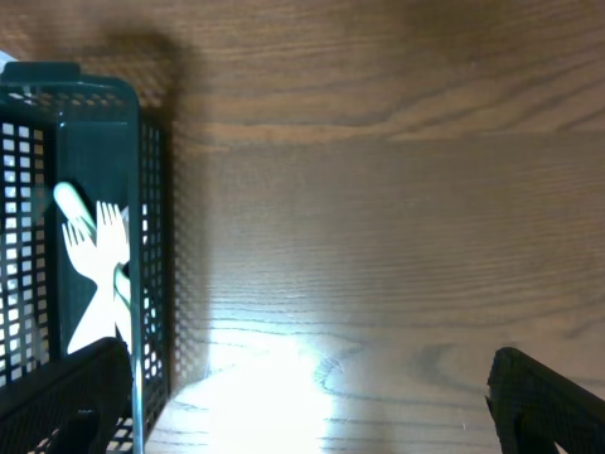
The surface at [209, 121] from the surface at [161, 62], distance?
0.068m or so.
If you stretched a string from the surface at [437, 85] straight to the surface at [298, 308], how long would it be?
Just about 0.228m.
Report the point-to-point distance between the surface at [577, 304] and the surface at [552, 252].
Best guess: 0.050m.
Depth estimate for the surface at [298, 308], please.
Its depth is about 0.366m.
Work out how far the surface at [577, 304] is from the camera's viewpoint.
I'd estimate 0.349m.
